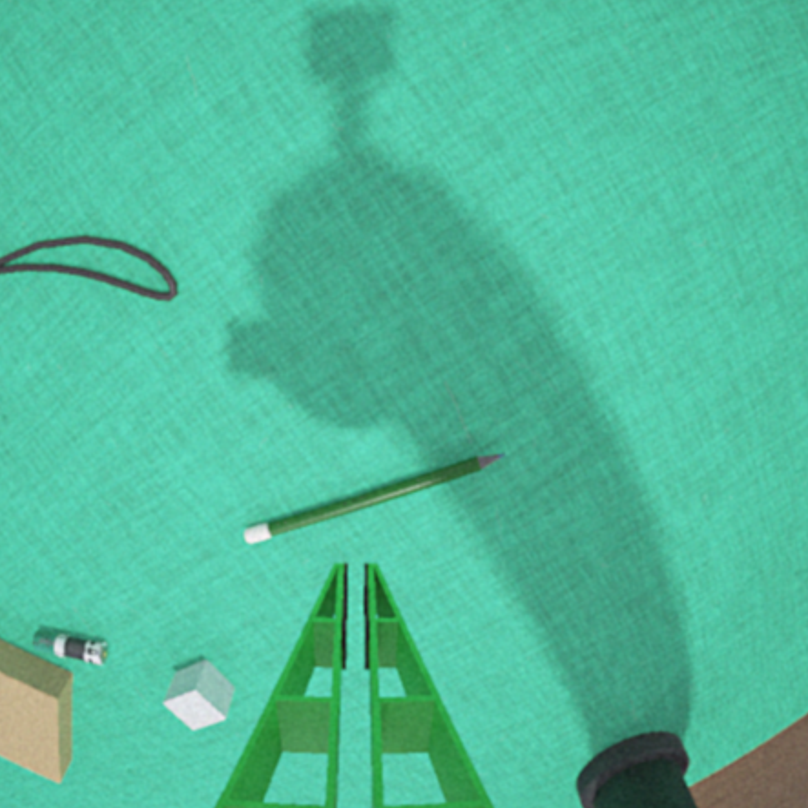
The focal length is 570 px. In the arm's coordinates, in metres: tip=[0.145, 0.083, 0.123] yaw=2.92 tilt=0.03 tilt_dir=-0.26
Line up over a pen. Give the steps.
Pen: pixel (371, 498)
Going straight down, the gripper lands at: (363, 457)
Error right in the picture: about 0.004 m
Error up in the picture: about -0.018 m
Picture right, in the arm's axes = (cos(yaw), sin(yaw)) = (cos(2.92), sin(2.92)) = (-0.976, 0.220)
Picture up, in the arm's axes = (-sin(yaw), cos(yaw)) = (-0.220, -0.976)
Move = error right * picture right + error up * picture up = 0.004 * (-0.976, 0.220) + (-0.018) * (-0.220, -0.976) = (0.000, 0.018) m
New position = tip + move = (0.145, 0.083) + (0.000, 0.018) = (0.145, 0.101) m
Distance to move = sqrt(0.000^2 + 0.018^2) = 0.018 m
Lined up to begin with (within 0.02 m)? 0.018 < 0.02, so yes
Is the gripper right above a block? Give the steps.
Block: pixel (199, 695)
Going straight down, the gripper lands at: (363, 457)
Error right in the picture: about -0.090 m
Error up in the picture: about -0.140 m
Picture right, in the arm's axes = (cos(yaw), sin(yaw)) = (cos(2.92), sin(2.92)) = (-0.976, 0.220)
Picture up, in the arm's axes = (-sin(yaw), cos(yaw)) = (-0.220, -0.976)
Move = error right * picture right + error up * picture up = -0.090 * (-0.976, 0.220) + (-0.140) * (-0.220, -0.976) = (0.119, 0.117) m
New position = tip + move = (0.145, 0.083) + (0.119, 0.117) = (0.264, 0.200) m
Distance to move = sqrt(0.119^2 + 0.117^2) = 0.167 m
Lined up (within 0.02 m)? 0.167 >= 0.02, so no
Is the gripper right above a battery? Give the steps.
Battery: pixel (70, 646)
Going straight down, the gripper lands at: (363, 457)
Error right in the picture: about -0.180 m
Error up in the picture: about -0.131 m
Picture right, in the arm's axes = (cos(yaw), sin(yaw)) = (cos(2.92), sin(2.92)) = (-0.976, 0.220)
Picture up, in the arm's axes = (-sin(yaw), cos(yaw)) = (-0.220, -0.976)
Move = error right * picture right + error up * picture up = -0.180 * (-0.976, 0.220) + (-0.131) * (-0.220, -0.976) = (0.205, 0.088) m
New position = tip + move = (0.145, 0.083) + (0.205, 0.088) = (0.350, 0.171) m
Distance to move = sqrt(0.205^2 + 0.088^2) = 0.223 m
Lined up (within 0.02 m)? 0.223 >= 0.02, so no
